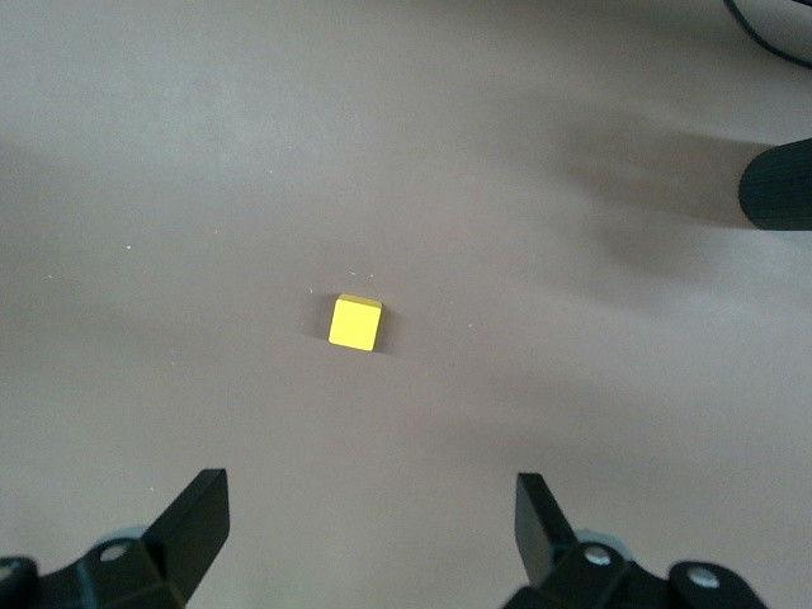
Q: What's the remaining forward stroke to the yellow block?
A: 0.38 metres
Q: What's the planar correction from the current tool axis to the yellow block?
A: 0.04 metres left, then 0.00 metres up
